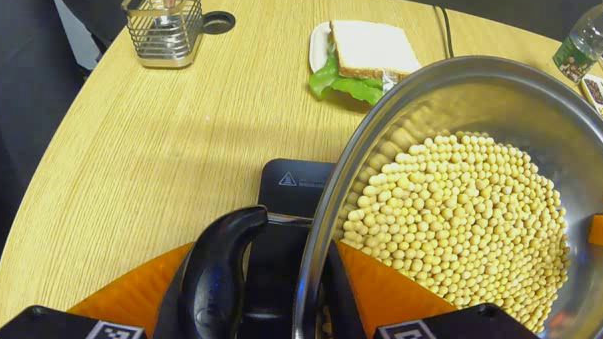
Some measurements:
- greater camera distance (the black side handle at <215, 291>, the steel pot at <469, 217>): steel pot
